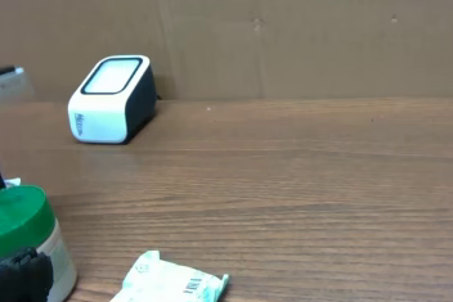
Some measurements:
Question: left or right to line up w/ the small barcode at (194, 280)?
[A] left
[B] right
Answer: A

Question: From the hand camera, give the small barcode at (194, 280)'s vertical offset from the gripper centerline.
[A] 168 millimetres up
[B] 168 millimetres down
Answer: B

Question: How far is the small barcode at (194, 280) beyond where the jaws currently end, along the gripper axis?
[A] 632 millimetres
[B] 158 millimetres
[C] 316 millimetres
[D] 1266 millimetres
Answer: B

